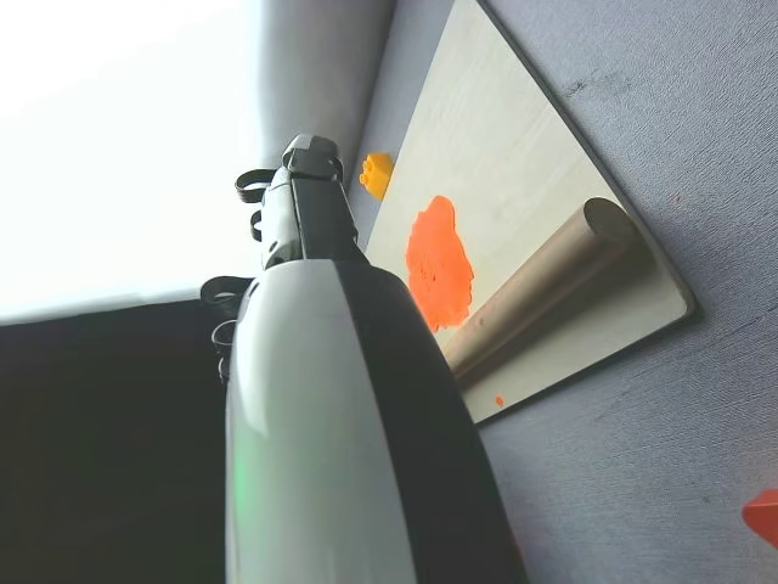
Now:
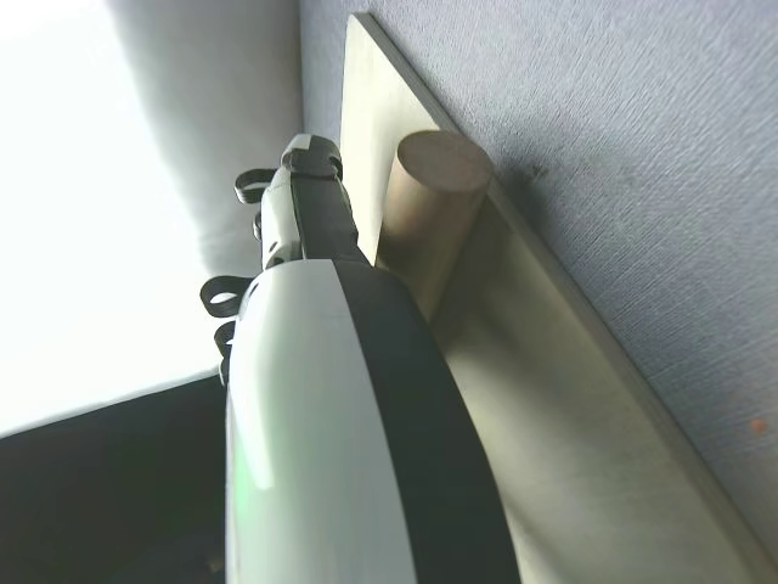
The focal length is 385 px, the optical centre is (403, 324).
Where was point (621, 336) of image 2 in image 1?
[614, 174]
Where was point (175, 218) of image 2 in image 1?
[253, 131]
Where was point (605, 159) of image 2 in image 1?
[617, 75]
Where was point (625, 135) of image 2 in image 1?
[628, 62]
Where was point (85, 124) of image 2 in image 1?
[214, 33]
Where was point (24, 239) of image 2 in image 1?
[127, 123]
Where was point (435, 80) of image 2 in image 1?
[518, 34]
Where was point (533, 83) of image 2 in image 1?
[583, 36]
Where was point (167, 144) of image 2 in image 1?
[269, 64]
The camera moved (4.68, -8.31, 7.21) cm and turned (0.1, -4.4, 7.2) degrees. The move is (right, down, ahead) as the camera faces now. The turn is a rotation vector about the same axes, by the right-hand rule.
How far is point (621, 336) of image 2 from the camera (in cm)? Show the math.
Match in image 1: (614, 174)
Lens distortion: small
With the camera's turn undone = (614, 174) rotated by (-0.1, 4.4, -7.2) degrees = (632, 140)
Parallax in y = 140 − 336 = -196 px
Pixels from centre = 140 − 324 = -184 px
Depth = (focal length × move down − pixels from centre × move ahead) ÷ parallax = (385 × (-8.31) − (-184) × 7.21) ÷ (-196) = (-3199.35 − (-1326.64)) ÷ (-196) = -1872.71 ÷ (-196) = 9.6 cm
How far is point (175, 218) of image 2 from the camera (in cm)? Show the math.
Match in image 1: (253, 131)
Lens distortion: small
With the camera's turn undone = (253, 131) rotated by (-0.1, 4.4, -7.2) degrees = (264, 155)
Parallax in x = 264 − 175 = 89 px
Pixels from centre = 264 − 403 = -139 px
Depth = (focal length × move right − pixels from centre × move ahead) ÷ parallax = (385 × 4.68 − (-139) × 7.21) ÷ 89 = (1801.8 − (-1002.19)) ÷ 89 = 2803.99 ÷ 89 = 31.5 cm
